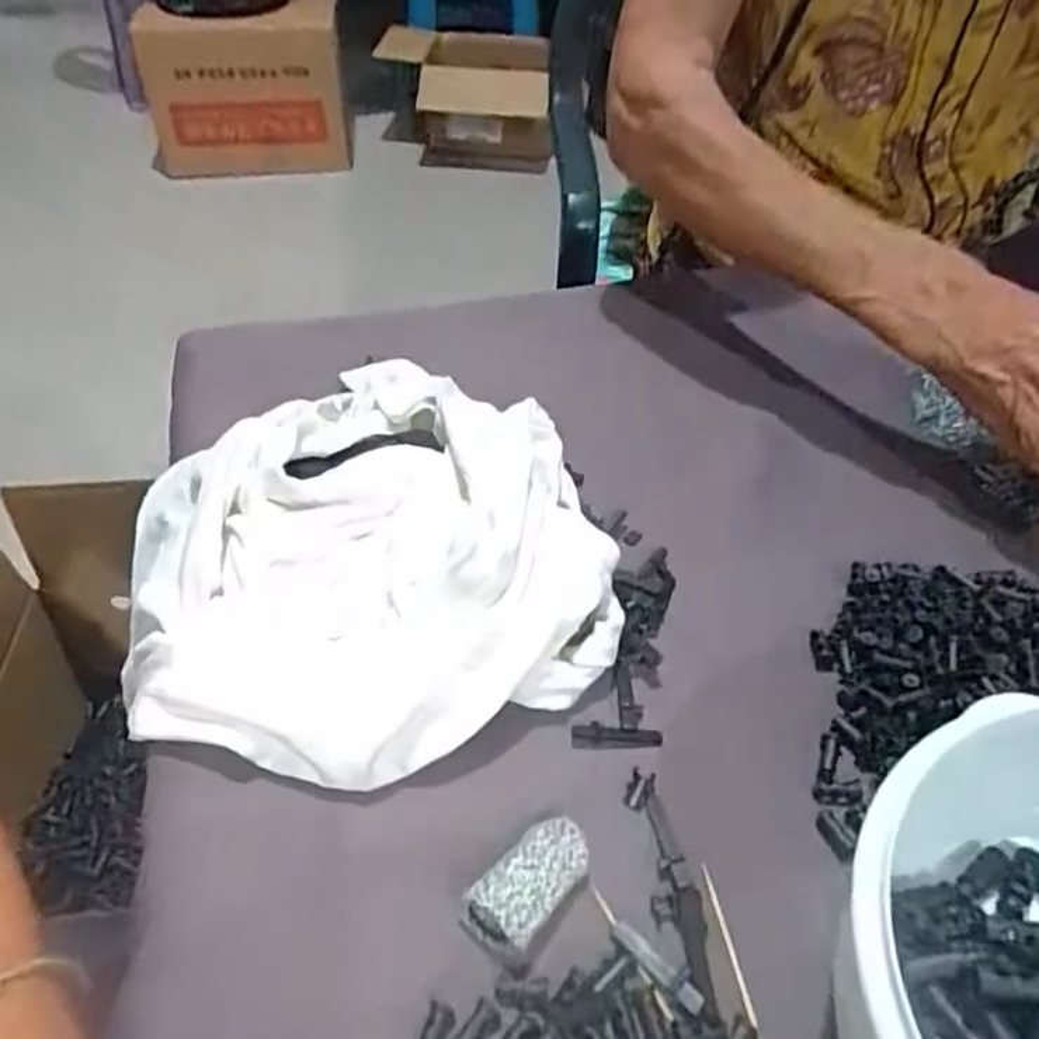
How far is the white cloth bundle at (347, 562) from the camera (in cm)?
36.2
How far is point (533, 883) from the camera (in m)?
0.27
